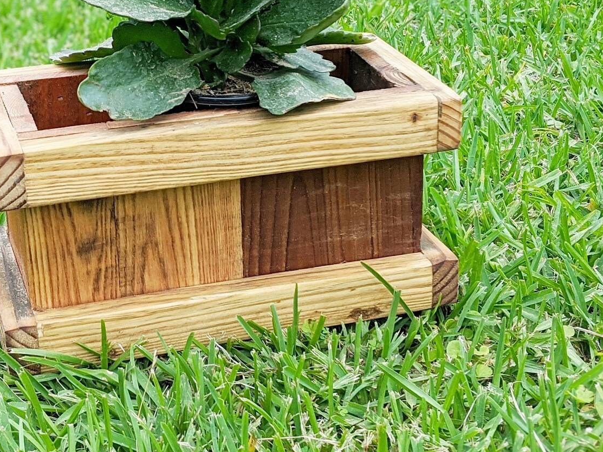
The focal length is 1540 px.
The span of the light wood plank near column 229, row 146 along its longest direction is 27 cm.
The distance between the camera and the wooden base tray comes out to 103 cm.
The actual distance between the light wood plank near column 229, row 146 and the dark stained wood panel near column 330, row 214 is close to 10 cm.
In the real scene, the wooden planter box near column 207, row 207 and the wooden base tray near column 211, row 302 are separated by 7 cm, point to point.
